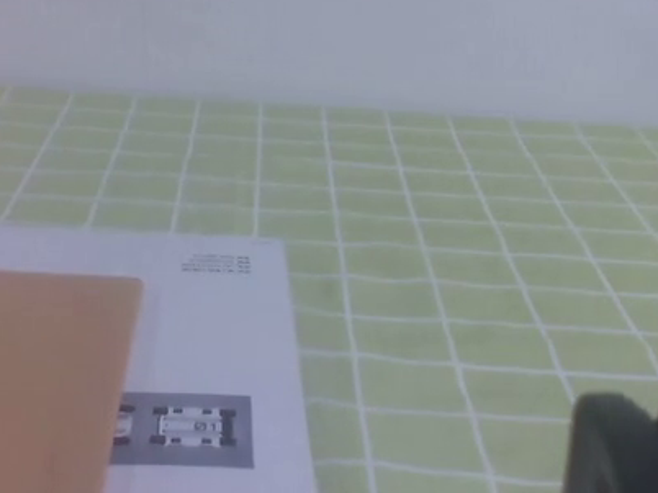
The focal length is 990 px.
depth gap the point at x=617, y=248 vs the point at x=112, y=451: 241 mm.
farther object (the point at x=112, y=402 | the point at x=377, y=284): The point at x=377, y=284.
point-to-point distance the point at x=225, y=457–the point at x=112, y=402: 49 mm.
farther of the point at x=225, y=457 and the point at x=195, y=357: The point at x=195, y=357.
